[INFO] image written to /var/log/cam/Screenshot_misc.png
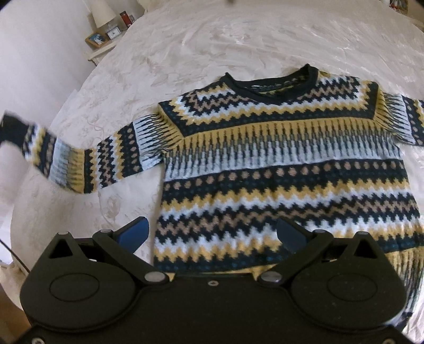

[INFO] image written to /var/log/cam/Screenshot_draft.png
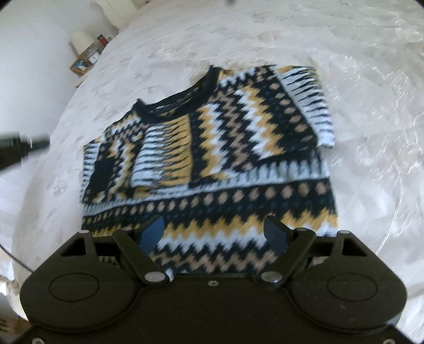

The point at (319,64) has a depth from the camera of 209 mm.
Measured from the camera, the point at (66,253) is 64 mm away.
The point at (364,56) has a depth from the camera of 179 mm.
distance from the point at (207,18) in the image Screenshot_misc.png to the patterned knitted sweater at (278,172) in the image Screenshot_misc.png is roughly 628 mm
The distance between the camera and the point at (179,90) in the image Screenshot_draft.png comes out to 331 mm.
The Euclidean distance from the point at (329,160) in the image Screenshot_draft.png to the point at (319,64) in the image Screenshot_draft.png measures 147 mm.
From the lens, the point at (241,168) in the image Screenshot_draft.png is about 208 mm away.
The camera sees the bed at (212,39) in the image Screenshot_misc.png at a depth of 437 mm.
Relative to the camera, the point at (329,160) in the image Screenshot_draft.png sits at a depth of 172 mm.
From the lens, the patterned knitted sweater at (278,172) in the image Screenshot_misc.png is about 241 mm away.
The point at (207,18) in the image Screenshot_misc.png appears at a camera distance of 524 mm.
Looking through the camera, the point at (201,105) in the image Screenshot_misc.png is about 334 mm away.
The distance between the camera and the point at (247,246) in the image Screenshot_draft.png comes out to 178 mm.
